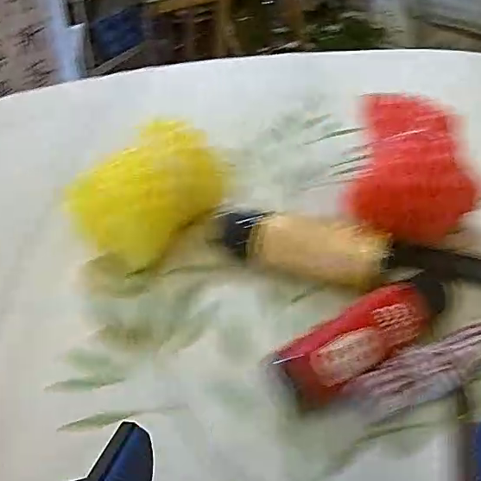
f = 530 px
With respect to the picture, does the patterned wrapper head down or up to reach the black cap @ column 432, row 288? Up.
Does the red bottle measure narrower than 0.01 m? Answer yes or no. No.
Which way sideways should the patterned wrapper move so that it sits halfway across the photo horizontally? Left.
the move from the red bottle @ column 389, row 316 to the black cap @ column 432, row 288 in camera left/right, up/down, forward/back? Right 0.018 m, up 0.009 m, forward 0.014 m.
